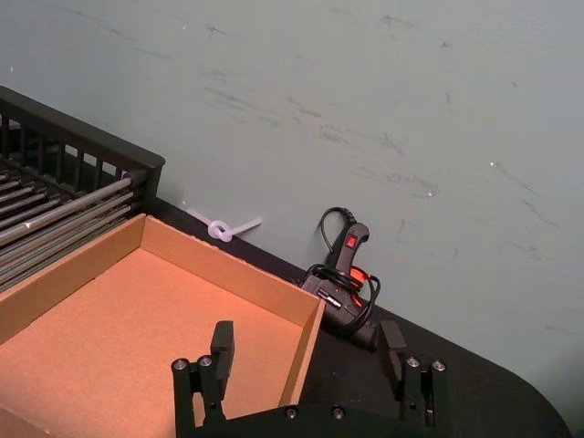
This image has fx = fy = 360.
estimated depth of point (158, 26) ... 15.5 inches.
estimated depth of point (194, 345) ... 11.5 inches.
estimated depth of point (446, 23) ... 12.2 inches.
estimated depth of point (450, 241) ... 14.8 inches.
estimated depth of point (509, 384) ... 15.4 inches.
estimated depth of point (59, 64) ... 17.9 inches.
